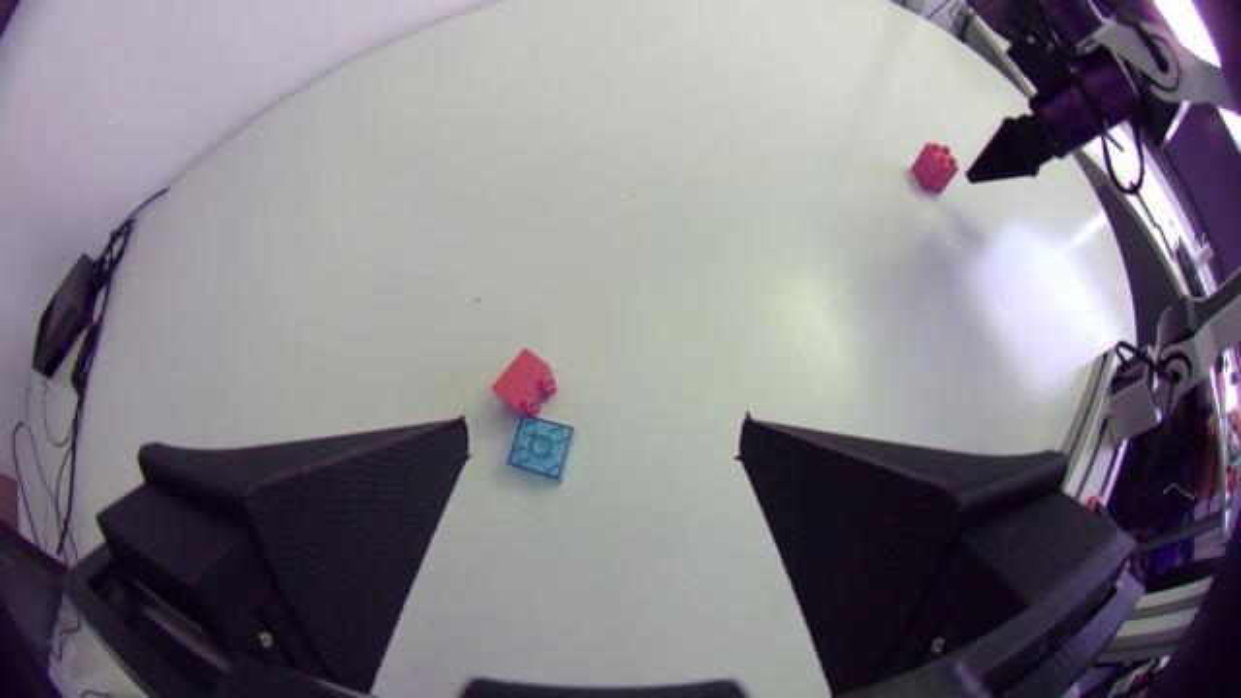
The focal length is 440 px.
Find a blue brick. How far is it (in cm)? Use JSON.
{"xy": [540, 450], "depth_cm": 23.9}
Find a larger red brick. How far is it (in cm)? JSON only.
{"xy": [933, 165], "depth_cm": 32.3}
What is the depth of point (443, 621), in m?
0.208
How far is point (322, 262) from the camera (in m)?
0.326
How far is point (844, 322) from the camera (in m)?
0.287
